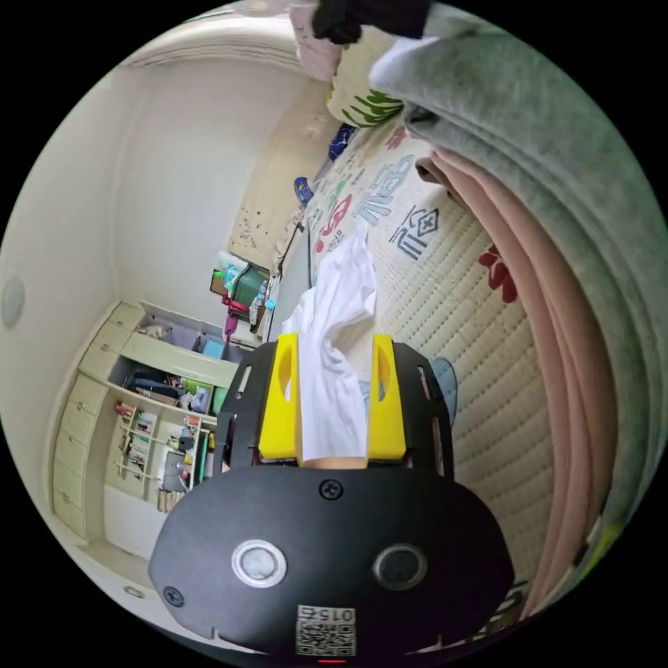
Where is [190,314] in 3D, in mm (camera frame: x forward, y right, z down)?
(2698, -2345, -422)

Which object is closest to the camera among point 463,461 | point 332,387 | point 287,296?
point 463,461

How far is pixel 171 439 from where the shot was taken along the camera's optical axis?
2048mm

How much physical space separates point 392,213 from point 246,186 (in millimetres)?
2295

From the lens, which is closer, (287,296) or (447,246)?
(447,246)

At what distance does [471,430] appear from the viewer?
0.125 meters

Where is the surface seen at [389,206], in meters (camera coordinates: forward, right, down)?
(0.303, 0.100, -0.243)

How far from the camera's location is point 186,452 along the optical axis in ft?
6.150

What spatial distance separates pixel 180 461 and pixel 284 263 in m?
2.917

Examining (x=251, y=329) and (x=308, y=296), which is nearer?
(x=308, y=296)

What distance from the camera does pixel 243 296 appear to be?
221.6 centimetres

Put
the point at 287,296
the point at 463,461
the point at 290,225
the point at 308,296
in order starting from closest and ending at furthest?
the point at 463,461 → the point at 308,296 → the point at 287,296 → the point at 290,225

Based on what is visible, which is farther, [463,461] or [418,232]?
[418,232]

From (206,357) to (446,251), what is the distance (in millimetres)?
3334

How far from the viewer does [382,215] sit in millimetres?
316

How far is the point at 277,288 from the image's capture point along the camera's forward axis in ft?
5.234

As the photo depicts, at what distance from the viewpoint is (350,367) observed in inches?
11.35

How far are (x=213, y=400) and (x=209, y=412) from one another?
0.608 ft

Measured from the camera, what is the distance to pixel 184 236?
1904mm

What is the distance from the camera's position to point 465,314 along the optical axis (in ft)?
0.490

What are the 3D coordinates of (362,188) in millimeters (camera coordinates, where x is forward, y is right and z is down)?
(457, 79, -425)

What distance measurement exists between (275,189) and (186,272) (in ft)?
5.530

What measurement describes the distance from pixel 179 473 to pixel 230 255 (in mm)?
2967
